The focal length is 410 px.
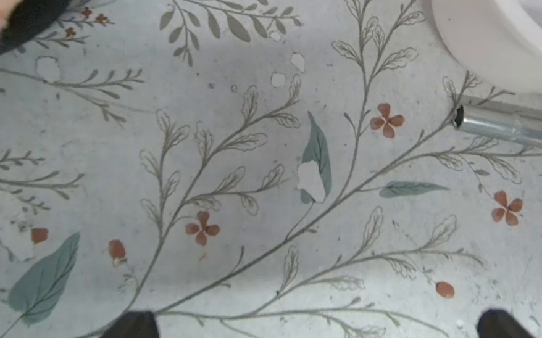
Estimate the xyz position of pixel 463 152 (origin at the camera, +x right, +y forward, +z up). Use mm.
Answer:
(83, 171, 6)

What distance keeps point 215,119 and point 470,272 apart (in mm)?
120

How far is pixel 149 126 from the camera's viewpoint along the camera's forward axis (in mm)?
177

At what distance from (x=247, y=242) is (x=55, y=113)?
91 mm

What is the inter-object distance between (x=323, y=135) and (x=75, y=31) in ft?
0.364

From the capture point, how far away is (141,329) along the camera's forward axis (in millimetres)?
90

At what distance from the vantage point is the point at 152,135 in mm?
177

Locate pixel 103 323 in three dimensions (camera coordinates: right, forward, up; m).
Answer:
(-0.061, 0.177, -0.052)

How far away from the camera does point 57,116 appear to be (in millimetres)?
179

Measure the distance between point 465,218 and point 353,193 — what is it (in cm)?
4.8

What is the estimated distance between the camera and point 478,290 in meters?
0.169

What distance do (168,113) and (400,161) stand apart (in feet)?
0.321

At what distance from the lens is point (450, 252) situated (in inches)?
6.69

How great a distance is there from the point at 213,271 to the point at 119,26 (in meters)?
0.102

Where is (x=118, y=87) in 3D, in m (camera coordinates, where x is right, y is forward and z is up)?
(-0.062, 0.178, 0.033)

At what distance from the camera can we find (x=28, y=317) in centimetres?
17.8

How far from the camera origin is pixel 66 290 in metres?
0.177

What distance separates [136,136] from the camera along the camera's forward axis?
177 millimetres
